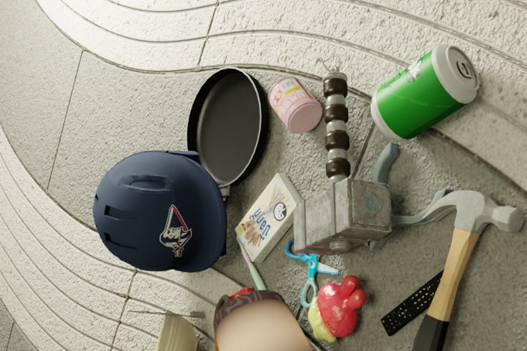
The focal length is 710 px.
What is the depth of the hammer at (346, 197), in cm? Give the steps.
Edges: (336, 68), (336, 254)
Real span across the view ≈ 28.8 cm
Span in pixels = 254 - 68 = 186 px
Distance from the camera = focal length · real span / span in pixels = 710 · 28.8 / 186 = 109.9 cm
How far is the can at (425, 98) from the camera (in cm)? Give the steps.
Edges: (376, 126), (471, 62)
Real span across the view ≈ 16.1 cm
Span in pixels = √((471 - 376)² + (126 - 62)²) = 115 px
Distance from the camera = focal length · real span / span in pixels = 710 · 16.1 / 115 = 99.4 cm
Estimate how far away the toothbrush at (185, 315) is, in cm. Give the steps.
Edges: (128, 310), (205, 315)
Real span across the view ≈ 14.5 cm
Span in pixels = √((205 - 128)² + (315 - 310)²) = 77 px
Distance from the camera = focal length · real span / span in pixels = 710 · 14.5 / 77 = 133.7 cm
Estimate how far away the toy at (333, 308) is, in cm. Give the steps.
Edges: (331, 282), (331, 342)
Real span across the view ≈ 9.6 cm
Span in pixels = 342 - 282 = 60 px
Distance from the camera = focal length · real span / span in pixels = 710 · 9.6 / 60 = 113.6 cm
